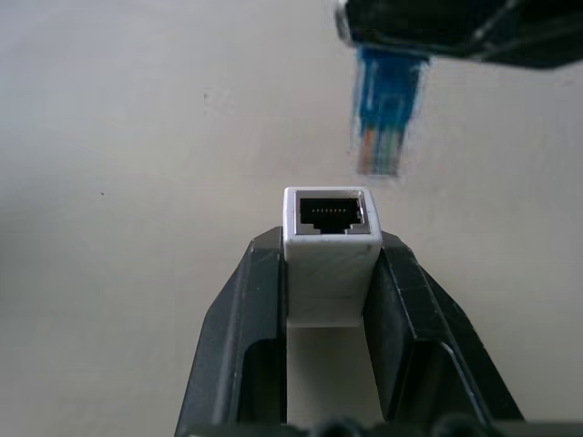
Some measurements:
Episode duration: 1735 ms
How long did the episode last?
1735 ms
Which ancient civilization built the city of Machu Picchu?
The Inca
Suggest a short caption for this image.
Lining up a plug with its socket
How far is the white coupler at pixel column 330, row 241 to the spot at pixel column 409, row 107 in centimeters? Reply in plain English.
Straight-line distance, the white coupler at pixel column 330, row 241 to the spot at pixel column 409, row 107: 3.0 cm.
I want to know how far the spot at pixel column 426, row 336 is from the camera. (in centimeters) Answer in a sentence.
Looking through the camera, the spot at pixel column 426, row 336 is about 6.0 cm away.
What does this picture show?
A dark gripper holds a small white block with a network-style socket facing up, while a blurry blue and clear plug hangs above it from another dark gripper.
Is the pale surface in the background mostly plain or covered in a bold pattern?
Mostly plain, with a few small specks
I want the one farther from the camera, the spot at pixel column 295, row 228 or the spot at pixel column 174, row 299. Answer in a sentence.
Measured from the camera, the farther of the spot at pixel column 295, row 228 and the spot at pixel column 174, row 299 is the spot at pixel column 174, row 299.
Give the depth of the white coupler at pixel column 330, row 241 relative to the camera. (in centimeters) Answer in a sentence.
The picture puts the white coupler at pixel column 330, row 241 at a depth of 7.5 cm.
